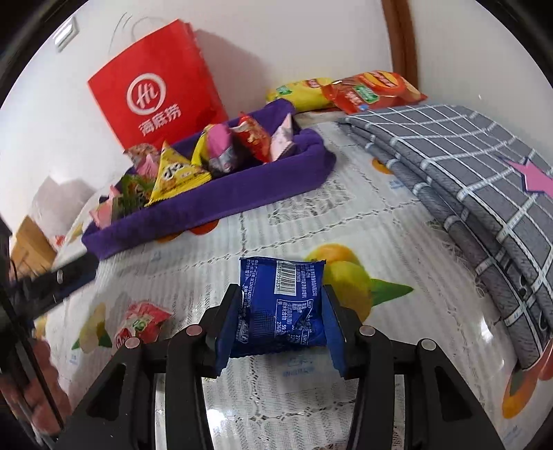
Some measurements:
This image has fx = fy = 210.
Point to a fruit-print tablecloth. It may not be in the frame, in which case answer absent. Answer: <345, 214>
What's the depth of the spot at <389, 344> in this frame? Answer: 6.4 cm.
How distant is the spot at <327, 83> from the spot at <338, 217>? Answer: 35.4 cm.
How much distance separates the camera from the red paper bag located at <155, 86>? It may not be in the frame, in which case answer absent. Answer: 26.6 cm.
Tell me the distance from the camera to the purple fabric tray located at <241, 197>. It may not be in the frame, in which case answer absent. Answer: 18.7 cm.
